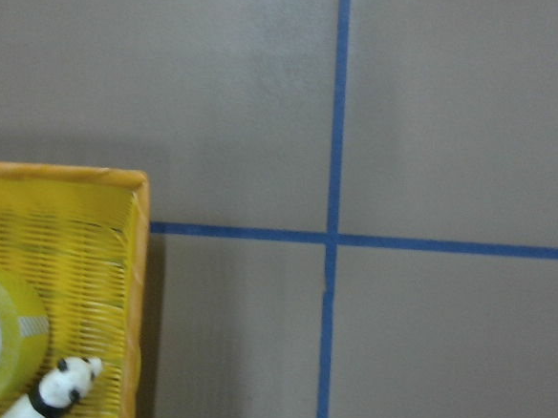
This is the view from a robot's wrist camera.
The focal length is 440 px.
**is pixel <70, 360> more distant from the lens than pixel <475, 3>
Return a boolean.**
False

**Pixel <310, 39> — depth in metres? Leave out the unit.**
0.398

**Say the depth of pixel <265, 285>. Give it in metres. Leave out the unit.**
0.384

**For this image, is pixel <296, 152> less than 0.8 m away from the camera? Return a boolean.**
True

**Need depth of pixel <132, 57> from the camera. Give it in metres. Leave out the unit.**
0.397

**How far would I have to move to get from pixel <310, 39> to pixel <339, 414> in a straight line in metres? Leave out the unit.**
0.329

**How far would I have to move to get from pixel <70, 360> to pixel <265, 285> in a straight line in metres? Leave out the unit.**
0.162

